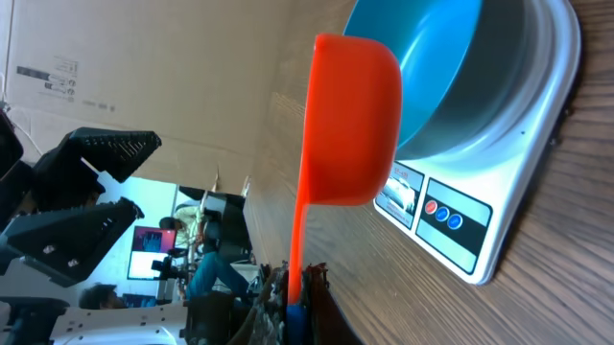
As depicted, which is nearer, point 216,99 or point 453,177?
point 453,177

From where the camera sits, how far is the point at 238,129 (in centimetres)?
101.5

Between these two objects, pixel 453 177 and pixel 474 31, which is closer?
pixel 474 31

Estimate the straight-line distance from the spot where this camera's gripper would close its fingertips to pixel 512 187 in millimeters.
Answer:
178

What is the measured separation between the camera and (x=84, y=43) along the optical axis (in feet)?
2.643

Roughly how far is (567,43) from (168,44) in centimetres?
90.1

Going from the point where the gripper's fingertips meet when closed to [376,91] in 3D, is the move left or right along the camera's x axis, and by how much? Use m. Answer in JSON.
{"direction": "right", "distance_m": 0.022}

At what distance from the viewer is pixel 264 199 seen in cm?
85.8

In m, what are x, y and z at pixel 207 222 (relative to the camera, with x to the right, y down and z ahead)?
(-1.117, 0.597, 3.588)

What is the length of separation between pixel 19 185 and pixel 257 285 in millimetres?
520

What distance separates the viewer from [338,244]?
44.2 cm

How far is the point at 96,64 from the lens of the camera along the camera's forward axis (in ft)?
2.728

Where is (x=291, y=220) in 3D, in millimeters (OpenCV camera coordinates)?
(-27, 102, 637)

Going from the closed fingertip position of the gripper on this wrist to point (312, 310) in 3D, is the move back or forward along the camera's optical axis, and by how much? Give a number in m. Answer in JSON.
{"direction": "back", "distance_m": 0.027}

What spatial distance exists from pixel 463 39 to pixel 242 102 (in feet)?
2.668

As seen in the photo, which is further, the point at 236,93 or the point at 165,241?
the point at 165,241

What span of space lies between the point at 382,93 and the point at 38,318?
616mm

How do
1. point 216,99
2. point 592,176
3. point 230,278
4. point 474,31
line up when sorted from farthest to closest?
point 230,278 → point 216,99 → point 592,176 → point 474,31

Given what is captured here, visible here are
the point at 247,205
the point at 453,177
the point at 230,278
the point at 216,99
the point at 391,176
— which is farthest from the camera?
the point at 230,278

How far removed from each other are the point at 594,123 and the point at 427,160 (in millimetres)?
114

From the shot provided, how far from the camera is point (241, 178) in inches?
42.89

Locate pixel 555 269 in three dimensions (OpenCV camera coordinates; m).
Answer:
(0.156, 0.061, 0.191)

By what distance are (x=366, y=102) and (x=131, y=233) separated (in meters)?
3.433

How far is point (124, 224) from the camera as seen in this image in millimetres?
237

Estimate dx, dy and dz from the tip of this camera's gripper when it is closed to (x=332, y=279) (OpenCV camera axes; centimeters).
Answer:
(4.0, 11.8, 34.5)

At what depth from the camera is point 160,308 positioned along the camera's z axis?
520mm

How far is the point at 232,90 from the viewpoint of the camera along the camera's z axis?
959 millimetres
